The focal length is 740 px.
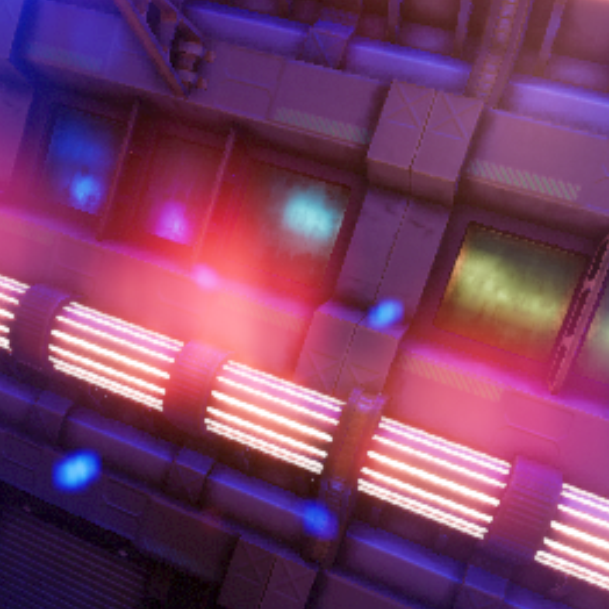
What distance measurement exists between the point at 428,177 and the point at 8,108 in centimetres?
508

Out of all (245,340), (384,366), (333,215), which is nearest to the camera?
(384,366)

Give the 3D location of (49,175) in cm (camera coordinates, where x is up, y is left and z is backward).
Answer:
(152, 311, -902)

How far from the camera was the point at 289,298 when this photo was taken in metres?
7.89

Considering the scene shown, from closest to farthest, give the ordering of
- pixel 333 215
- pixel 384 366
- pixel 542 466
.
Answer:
1. pixel 542 466
2. pixel 384 366
3. pixel 333 215

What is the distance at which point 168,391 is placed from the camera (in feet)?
23.3

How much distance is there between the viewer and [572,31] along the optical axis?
7.20 meters

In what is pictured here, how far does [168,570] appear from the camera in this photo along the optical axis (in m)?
7.94

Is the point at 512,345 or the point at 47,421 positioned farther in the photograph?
the point at 47,421

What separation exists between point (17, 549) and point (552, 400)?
6.49m

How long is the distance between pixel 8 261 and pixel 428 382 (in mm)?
4840

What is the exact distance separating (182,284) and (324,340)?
166cm

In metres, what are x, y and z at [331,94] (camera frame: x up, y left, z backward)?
(2.00, -0.23, -7.52)

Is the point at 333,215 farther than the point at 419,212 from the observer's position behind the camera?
Yes

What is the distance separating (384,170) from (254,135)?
1.53 meters

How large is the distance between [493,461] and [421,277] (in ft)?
6.55

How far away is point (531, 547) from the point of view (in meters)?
6.31

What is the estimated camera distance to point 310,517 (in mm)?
7680

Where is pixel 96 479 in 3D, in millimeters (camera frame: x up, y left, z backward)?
(-1962, 2318, -7933)

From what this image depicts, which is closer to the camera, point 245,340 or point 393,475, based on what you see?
point 393,475

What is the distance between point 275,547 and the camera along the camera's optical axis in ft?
24.5

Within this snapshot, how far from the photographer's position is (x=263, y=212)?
837 cm

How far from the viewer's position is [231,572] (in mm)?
7392
